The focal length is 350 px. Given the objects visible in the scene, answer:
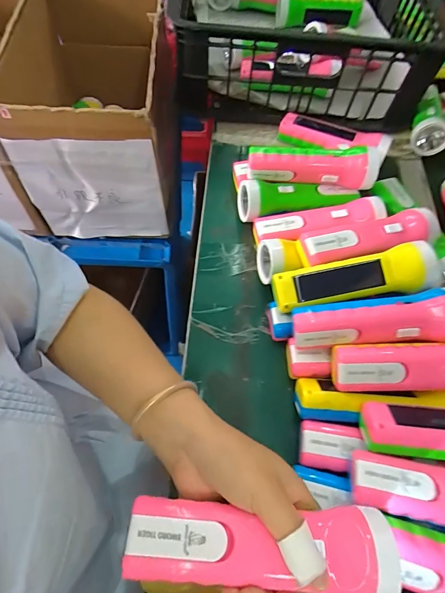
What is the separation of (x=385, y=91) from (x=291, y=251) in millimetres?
317

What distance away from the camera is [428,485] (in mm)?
273

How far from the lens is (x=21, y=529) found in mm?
208

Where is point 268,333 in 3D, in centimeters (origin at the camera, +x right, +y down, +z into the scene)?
(5.4, 4.3, 40.5)

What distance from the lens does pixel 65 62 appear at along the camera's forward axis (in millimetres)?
767

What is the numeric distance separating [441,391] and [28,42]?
940 mm

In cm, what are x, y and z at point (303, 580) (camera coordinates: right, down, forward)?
(4.4, 15.4, 18.9)

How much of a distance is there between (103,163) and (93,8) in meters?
0.37

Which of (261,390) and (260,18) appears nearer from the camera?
(261,390)

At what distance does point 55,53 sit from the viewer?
0.75 metres

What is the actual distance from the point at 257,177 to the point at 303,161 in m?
0.06

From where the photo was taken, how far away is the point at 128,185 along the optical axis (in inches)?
21.42

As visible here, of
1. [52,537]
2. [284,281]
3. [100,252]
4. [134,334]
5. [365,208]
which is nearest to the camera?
[52,537]

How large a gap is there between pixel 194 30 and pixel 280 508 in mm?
527

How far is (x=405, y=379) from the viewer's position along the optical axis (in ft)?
1.06

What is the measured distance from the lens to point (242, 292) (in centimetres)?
42.9

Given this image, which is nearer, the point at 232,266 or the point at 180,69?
the point at 232,266

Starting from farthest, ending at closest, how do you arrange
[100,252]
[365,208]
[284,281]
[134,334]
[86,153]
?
1. [100,252]
2. [86,153]
3. [365,208]
4. [284,281]
5. [134,334]

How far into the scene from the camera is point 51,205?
0.58 meters

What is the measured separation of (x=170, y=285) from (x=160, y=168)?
0.732 feet

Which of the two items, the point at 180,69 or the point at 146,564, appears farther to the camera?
the point at 180,69

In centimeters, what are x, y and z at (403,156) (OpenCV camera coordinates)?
(28.8, -22.2, 55.4)

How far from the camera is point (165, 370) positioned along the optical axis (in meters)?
0.29
